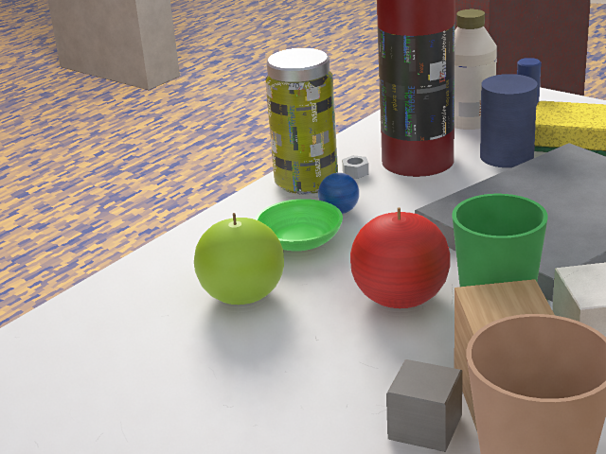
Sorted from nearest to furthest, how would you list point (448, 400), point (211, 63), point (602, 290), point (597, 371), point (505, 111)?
point (597, 371)
point (448, 400)
point (602, 290)
point (505, 111)
point (211, 63)

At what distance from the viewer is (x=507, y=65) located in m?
2.470

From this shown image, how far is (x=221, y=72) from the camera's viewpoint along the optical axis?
3.799 metres

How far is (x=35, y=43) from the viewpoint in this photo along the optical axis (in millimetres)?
4252

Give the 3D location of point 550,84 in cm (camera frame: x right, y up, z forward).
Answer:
(64.1, 36.9, 268.2)

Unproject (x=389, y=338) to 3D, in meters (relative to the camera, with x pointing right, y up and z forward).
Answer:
(0.068, -0.087, 0.815)

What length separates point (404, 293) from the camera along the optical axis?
81.5 centimetres

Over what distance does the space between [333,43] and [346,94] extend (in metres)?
0.544

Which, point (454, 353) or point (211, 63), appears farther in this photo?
point (211, 63)

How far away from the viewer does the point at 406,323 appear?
0.832 metres

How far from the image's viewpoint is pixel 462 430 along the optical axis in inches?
28.05

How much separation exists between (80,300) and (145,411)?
0.176m

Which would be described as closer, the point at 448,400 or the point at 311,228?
the point at 448,400

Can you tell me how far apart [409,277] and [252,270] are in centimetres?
12.6

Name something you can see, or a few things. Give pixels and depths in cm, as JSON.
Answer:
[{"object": "ball", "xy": [339, 191], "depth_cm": 97.7}, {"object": "nut", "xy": [355, 166], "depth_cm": 106.1}]

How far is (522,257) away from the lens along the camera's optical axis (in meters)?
0.741

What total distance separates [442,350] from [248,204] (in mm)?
309

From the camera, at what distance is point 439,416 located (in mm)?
681
